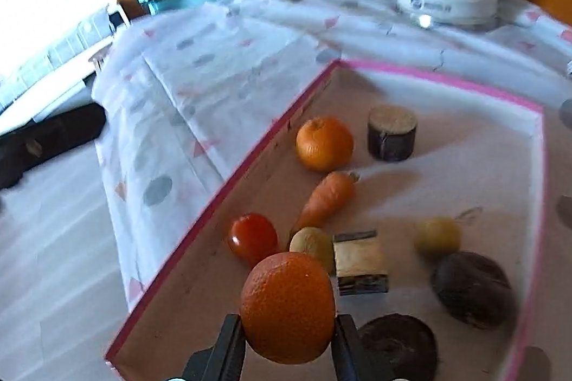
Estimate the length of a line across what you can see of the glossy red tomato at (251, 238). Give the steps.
Real span ≈ 2.9 cm
Endpoints: (231, 250), (274, 226)
Span in the image = √((274 − 231)² + (250 − 226)²) = 49 px
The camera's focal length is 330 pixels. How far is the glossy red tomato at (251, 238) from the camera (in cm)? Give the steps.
Distance from the camera = focal length × real span / span in the image = 330 × 2.9 / 49 = 19.5 cm
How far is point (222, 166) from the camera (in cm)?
26.7
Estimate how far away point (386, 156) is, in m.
0.224
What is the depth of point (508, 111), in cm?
21.2
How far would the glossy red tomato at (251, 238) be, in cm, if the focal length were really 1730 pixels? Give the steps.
Distance from the camera = focal length × real span / span in the image = 1730 × 2.9 / 49 = 102.4 cm
